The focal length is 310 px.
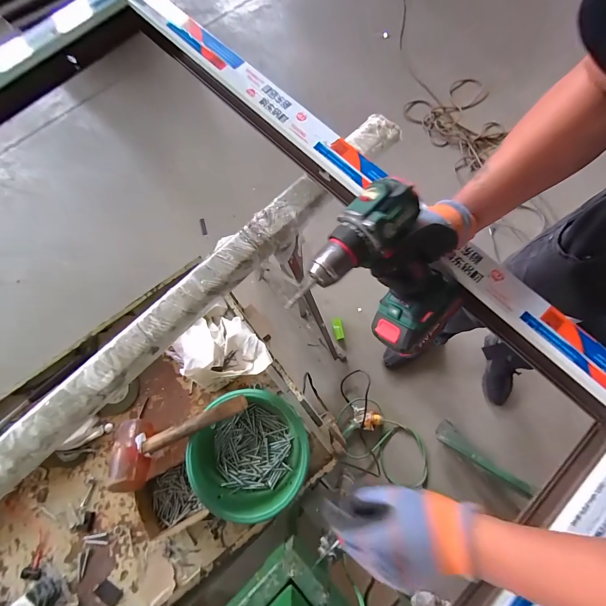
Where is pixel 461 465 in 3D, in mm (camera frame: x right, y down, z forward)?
(587, 602, 1141)

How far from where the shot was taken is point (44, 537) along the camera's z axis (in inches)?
24.30

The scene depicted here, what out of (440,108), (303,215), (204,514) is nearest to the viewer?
(303,215)

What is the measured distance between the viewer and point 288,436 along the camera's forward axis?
0.635 m

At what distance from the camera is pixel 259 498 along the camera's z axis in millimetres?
595

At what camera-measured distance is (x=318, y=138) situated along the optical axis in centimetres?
48.4

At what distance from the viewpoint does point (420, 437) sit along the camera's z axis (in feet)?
3.938

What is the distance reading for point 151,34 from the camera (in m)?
0.604

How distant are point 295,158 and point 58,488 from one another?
81.5 cm

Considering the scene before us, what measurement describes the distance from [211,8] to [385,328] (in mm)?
2329

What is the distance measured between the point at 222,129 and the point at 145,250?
83.0cm

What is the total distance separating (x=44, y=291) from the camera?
1.424 m

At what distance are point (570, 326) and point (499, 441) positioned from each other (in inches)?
39.11

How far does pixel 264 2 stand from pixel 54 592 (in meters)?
2.678

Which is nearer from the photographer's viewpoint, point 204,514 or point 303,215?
point 303,215

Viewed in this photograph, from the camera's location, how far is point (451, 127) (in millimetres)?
1543

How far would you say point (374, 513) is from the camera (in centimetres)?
32.2

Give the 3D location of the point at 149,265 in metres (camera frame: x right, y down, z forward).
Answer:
(-0.926, -0.229, 1.862)

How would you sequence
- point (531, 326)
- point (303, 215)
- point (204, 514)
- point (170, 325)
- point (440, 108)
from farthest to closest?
point (440, 108), point (204, 514), point (303, 215), point (170, 325), point (531, 326)

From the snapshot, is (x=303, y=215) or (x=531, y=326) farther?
(x=303, y=215)

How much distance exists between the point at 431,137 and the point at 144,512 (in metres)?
1.845

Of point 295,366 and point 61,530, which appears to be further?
point 295,366

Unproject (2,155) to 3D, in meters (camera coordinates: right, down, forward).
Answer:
(-1.592, -0.782, 1.633)
